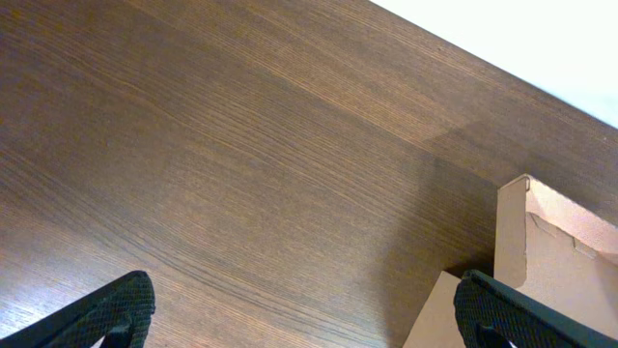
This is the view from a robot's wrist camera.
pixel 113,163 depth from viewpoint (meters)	0.372
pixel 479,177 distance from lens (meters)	0.412
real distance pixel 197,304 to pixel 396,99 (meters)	0.355
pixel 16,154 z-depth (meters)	0.364
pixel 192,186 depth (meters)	0.379
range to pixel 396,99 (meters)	0.407
